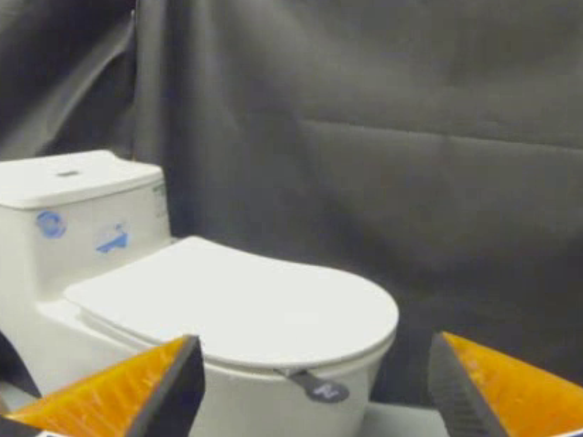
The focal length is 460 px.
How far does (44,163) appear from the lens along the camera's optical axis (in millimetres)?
690

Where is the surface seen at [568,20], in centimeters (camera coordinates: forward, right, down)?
(62.1, 48.9, -38.3)

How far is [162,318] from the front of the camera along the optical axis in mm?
558

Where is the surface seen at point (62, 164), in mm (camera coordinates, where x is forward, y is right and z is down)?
(715, -397, -89)

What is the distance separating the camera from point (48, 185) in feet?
1.945

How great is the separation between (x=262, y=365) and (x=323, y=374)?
68mm

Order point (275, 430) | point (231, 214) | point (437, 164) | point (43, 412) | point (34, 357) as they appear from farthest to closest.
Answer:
point (231, 214) → point (437, 164) → point (34, 357) → point (275, 430) → point (43, 412)

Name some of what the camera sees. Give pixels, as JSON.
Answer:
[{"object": "white toilet", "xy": [207, 330]}]

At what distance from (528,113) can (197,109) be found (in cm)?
66.1

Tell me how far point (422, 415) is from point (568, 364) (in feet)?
1.124

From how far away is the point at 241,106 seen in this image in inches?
35.51

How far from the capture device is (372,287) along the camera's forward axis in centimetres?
67.5

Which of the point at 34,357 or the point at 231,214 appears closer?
the point at 34,357

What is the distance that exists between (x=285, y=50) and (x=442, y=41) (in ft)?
1.005

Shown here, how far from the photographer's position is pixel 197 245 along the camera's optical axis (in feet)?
2.834

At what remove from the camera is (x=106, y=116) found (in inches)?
34.31

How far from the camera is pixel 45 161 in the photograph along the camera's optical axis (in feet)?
2.295

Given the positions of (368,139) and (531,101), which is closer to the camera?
(531,101)
